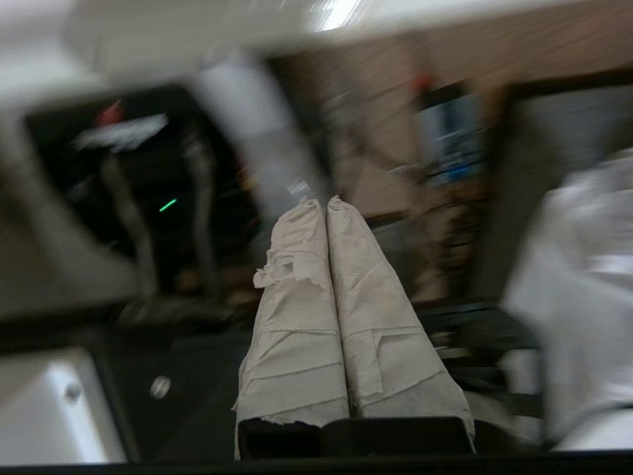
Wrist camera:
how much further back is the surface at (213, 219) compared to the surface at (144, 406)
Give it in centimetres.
About 42.3 cm.
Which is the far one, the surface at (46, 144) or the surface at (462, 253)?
Farther: the surface at (462, 253)
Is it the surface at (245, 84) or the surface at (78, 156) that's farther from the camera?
I'd go with the surface at (78, 156).
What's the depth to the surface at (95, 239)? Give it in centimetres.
About 74.2 cm.
